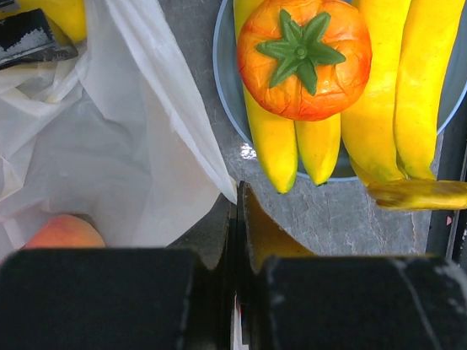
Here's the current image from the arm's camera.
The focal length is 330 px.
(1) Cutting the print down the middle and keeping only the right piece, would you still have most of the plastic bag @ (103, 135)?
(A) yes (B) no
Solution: (B) no
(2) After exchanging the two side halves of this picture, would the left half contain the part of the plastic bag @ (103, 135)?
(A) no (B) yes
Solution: (A) no
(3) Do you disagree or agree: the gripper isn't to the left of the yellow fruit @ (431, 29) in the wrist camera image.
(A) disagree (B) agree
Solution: (A) disagree
